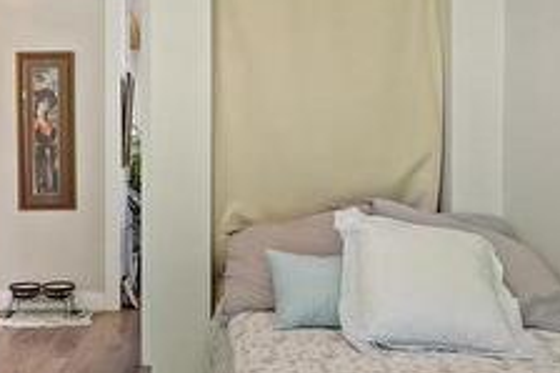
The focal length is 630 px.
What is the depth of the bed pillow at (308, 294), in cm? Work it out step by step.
Endpoints: (304, 254), (304, 328)
Real size ≈ 23.4 cm
Size in pixels = 328 - 254 = 74 px
Depth = focal length * real size / size in pixels = 630 * 23.4 / 74 = 199.2 cm
